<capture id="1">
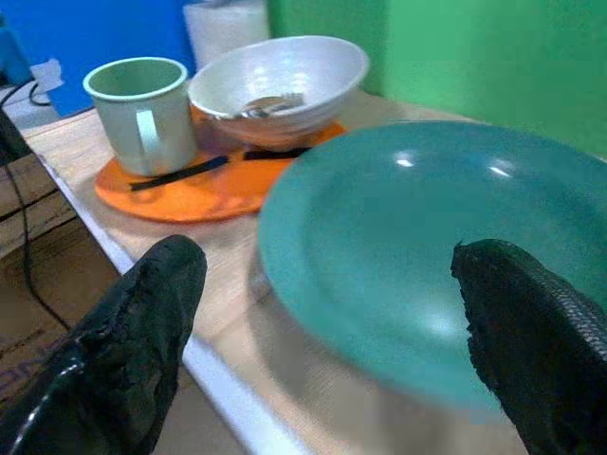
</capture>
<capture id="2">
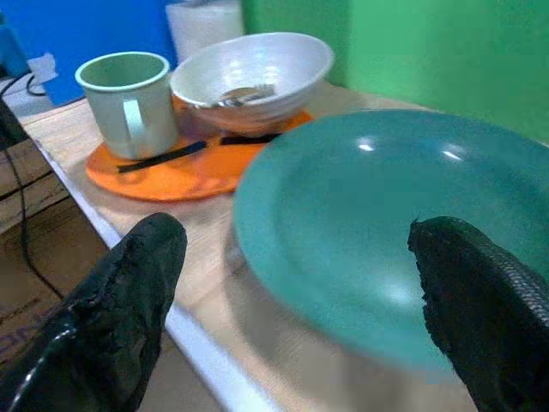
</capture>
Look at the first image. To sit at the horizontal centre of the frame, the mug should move right.
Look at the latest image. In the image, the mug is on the left.
